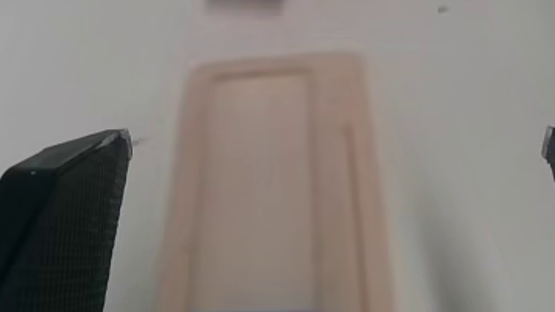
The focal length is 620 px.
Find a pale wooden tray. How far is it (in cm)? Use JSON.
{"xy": [276, 230], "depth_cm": 17.2}
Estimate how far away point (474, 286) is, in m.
0.16
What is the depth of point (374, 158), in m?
0.19
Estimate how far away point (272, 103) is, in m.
0.20
